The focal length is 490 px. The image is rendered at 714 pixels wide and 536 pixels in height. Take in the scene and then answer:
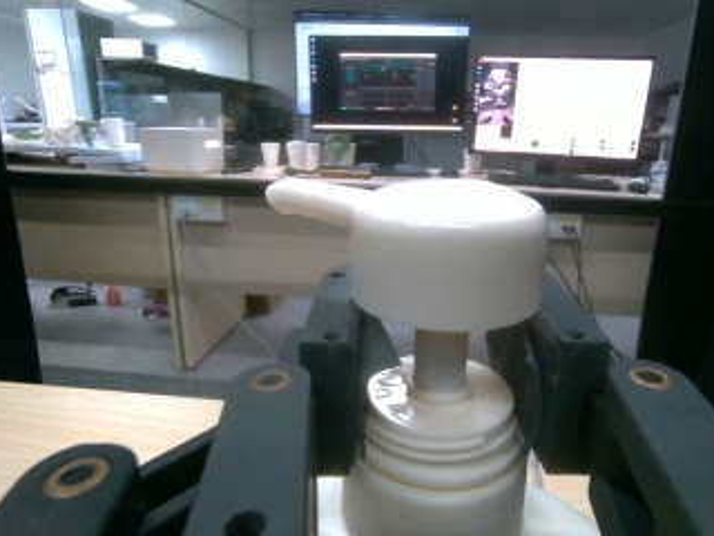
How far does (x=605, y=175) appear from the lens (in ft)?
5.70

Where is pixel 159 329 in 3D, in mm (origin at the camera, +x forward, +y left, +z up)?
(2207, 870, -272)

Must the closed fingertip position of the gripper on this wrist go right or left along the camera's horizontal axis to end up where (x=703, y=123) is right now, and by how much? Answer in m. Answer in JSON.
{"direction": "right", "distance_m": 0.751}

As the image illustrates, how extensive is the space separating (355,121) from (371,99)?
103mm

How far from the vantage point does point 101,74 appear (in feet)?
15.80

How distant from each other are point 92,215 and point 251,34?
3.32 metres

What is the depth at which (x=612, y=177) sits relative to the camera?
1.71m

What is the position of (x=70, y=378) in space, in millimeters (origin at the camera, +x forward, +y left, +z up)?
(1827, 1039, -402)

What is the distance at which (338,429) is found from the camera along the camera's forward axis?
0.264ft

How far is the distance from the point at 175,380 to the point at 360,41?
1424 millimetres

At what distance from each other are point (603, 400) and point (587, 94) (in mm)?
1860

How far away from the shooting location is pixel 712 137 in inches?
40.00

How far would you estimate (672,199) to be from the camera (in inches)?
41.24

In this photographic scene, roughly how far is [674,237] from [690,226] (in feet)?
0.14

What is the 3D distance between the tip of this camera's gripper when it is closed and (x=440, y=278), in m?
0.04

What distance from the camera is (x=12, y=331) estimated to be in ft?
4.38

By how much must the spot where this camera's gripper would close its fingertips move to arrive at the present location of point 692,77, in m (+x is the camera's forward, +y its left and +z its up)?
(0.885, -0.712, 0.421)

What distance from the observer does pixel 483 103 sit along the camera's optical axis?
174.6 cm

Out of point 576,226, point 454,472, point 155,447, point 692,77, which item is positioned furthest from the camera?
point 576,226

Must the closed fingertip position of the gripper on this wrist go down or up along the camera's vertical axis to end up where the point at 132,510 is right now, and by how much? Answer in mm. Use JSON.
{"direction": "down", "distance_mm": 22}

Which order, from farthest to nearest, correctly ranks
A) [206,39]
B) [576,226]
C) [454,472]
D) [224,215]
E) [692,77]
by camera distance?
1. [206,39]
2. [224,215]
3. [576,226]
4. [692,77]
5. [454,472]

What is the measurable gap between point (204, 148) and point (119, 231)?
430mm

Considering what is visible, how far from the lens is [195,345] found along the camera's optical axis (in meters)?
1.91

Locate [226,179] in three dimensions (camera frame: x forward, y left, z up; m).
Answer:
(1.157, 0.303, 0.207)

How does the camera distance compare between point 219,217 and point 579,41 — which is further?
point 579,41

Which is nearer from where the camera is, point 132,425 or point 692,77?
point 132,425

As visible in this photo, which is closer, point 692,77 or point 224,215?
point 692,77
